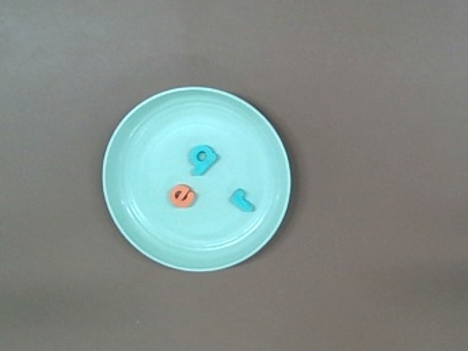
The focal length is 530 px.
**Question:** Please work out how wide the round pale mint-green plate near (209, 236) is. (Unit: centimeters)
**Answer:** About 19.9 cm.

